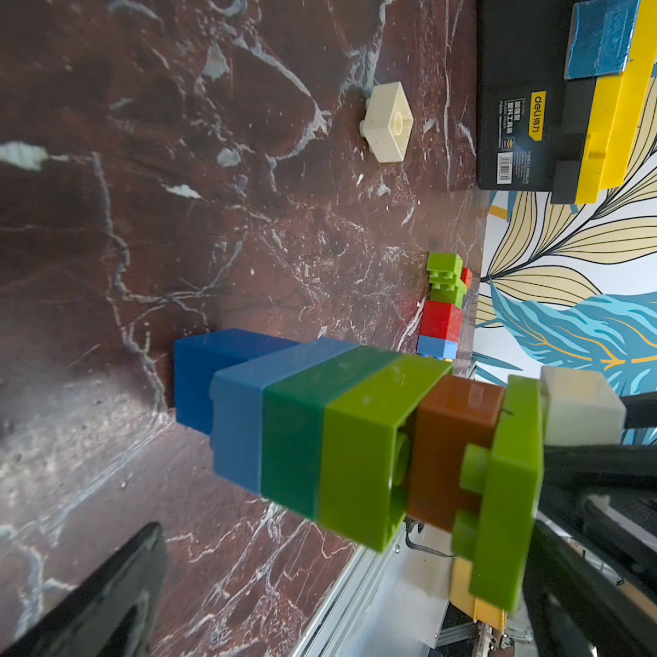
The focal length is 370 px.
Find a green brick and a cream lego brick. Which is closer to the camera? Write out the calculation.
Green brick: pixel (296, 400), depth ≈ 9.6 cm
Cream lego brick: pixel (387, 121), depth ≈ 23.0 cm
Compare the depths: 9.6 < 23.0
Closer to the camera: green brick
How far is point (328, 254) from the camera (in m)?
0.236
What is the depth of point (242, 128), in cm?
16.1
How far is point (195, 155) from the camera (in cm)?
14.3
